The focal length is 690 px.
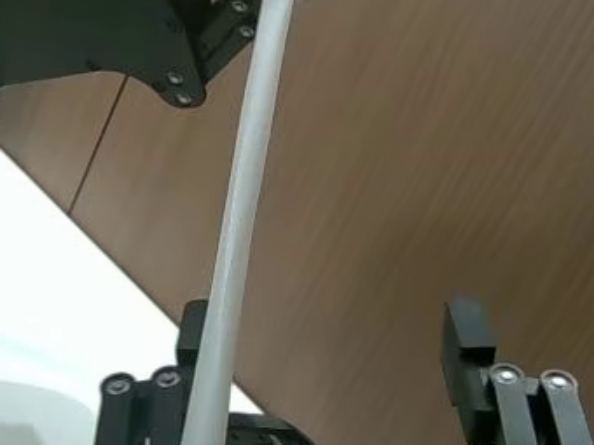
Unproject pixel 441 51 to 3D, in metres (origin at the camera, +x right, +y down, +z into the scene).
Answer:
(0.114, -0.136, 0.547)

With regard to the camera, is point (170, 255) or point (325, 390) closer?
point (325, 390)

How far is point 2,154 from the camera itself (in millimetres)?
970

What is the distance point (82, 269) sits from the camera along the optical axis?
2.400ft

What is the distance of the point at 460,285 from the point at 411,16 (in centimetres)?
22.7

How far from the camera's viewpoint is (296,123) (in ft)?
2.113

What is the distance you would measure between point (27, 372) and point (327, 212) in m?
0.276

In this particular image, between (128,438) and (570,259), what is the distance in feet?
1.246

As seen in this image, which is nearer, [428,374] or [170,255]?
[428,374]

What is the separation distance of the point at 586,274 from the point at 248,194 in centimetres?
34.4

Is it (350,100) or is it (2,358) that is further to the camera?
(350,100)

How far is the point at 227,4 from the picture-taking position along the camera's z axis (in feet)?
0.759

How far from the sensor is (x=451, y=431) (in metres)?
0.497

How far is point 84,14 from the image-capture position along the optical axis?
0.238 metres

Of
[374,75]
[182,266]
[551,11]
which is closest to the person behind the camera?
[551,11]

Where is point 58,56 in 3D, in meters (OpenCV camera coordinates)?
(-0.090, -0.063, 0.259)

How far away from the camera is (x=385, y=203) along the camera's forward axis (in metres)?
0.560

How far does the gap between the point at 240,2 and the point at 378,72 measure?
0.374 m

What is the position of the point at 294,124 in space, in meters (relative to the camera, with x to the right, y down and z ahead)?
(-0.003, -0.092, 0.646)

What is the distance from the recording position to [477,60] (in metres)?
0.524

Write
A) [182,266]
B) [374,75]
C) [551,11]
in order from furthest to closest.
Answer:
[182,266]
[374,75]
[551,11]

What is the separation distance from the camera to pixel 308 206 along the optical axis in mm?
617

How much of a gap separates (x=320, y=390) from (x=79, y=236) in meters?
0.391
